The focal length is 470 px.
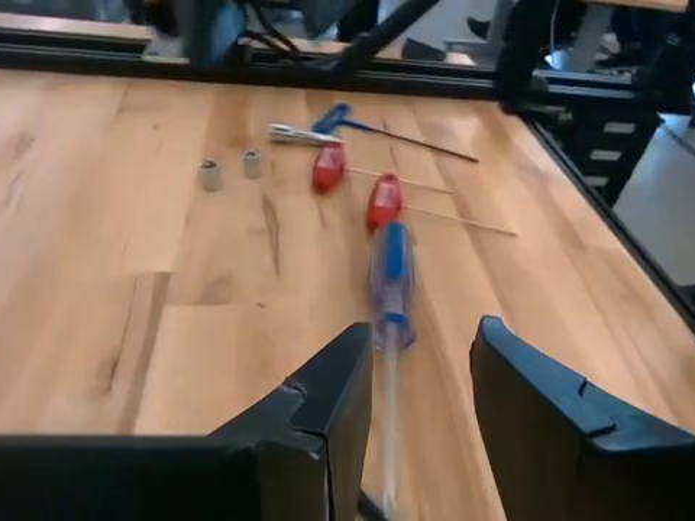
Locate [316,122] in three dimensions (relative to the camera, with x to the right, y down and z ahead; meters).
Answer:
(-0.032, -0.145, 0.499)

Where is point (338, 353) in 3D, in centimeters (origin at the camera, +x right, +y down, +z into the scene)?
(-0.2, 1.7, 8.7)

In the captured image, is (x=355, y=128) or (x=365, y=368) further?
(x=355, y=128)

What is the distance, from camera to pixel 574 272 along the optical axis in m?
0.357

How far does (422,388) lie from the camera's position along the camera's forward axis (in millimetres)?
267

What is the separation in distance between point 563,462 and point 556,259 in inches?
13.28

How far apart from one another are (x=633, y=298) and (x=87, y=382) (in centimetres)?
36.5

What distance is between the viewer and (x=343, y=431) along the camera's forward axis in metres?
0.072

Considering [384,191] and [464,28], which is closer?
[384,191]

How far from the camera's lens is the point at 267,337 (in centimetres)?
28.6

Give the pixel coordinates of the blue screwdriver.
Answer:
[388,272]

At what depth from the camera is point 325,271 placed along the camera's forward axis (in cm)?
33.4

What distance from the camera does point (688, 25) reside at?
566 millimetres

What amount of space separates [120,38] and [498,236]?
1.663 ft

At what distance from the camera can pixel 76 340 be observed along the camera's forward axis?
10.78 inches

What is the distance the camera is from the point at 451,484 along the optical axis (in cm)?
22.7

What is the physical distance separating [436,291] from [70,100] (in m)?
0.417

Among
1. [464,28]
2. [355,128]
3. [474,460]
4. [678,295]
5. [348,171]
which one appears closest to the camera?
[474,460]
